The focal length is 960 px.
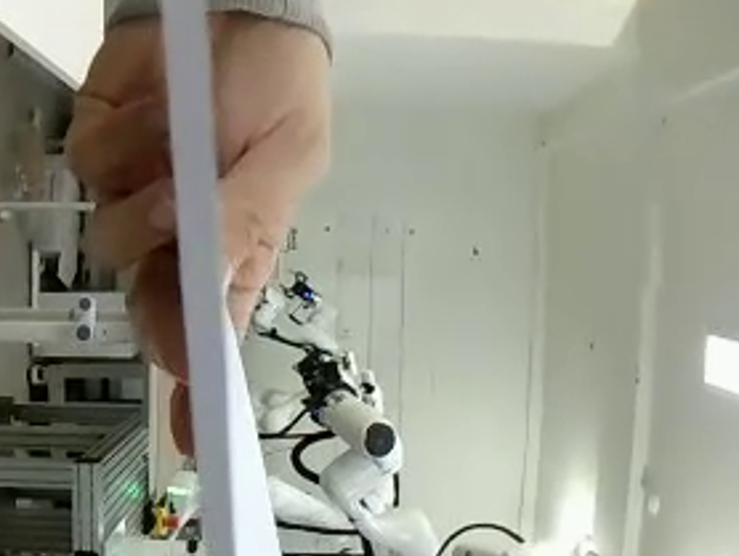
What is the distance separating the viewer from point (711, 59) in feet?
11.59

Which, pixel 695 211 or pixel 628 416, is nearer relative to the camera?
pixel 695 211

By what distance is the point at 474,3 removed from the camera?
4.46 meters

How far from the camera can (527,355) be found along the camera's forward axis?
17.848 ft

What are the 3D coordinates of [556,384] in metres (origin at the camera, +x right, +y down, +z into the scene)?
(1.053, 0.567, 5.277)

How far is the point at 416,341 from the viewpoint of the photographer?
538.4 cm

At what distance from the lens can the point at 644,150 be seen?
4.21 m

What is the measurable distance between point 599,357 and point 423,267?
115.2 centimetres

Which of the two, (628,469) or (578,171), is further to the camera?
(578,171)

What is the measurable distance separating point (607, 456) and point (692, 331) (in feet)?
3.52

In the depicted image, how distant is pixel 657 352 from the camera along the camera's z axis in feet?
13.20

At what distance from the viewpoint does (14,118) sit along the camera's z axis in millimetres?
3750

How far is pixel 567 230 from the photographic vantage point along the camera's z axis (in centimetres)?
522.8

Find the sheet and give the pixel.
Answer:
(208,307)

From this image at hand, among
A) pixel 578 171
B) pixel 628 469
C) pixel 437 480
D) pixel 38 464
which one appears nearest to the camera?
pixel 38 464

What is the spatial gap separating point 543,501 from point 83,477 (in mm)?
3849

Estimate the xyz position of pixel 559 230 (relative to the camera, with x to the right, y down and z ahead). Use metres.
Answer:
(1.066, -0.281, 5.318)

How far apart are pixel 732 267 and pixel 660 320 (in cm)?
67.1
